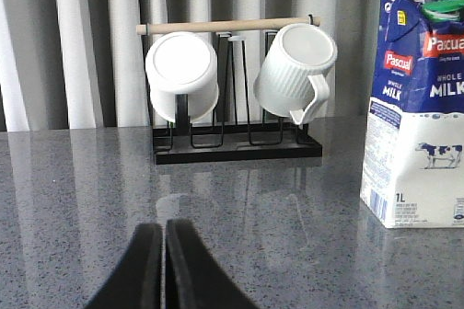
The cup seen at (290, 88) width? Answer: Around 8.3 centimetres
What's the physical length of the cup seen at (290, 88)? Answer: Around 11.7 centimetres
